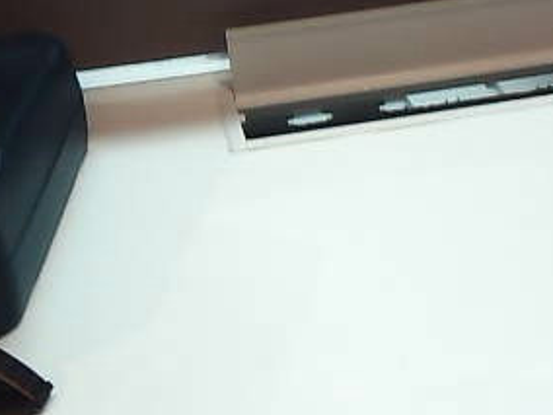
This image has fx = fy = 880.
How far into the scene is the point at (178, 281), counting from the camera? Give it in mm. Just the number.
542
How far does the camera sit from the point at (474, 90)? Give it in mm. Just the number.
729
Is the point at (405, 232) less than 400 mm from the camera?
no
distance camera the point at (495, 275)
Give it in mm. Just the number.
516
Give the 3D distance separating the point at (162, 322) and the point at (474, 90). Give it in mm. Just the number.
356
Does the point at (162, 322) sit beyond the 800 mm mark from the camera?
no
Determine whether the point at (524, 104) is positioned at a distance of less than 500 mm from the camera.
no
